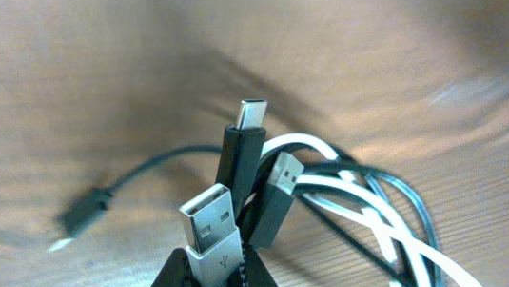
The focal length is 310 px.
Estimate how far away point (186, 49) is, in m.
0.189
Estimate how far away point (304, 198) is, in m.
0.190
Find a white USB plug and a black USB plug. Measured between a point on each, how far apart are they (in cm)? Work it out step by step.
White USB plug: at (212, 249), depth ≈ 7.9 cm
Black USB plug: at (244, 133), depth ≈ 9.7 cm
Gap in the image plane ≈ 3.2 cm
Depth gap = 9.7 - 7.9 = 1.8 cm
Straight-line distance = sqrt(gap in the image plane^2 + depth gap^2) = sqrt(3.2^2 + 1.8^2) = 3.7 cm
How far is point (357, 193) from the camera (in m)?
0.195
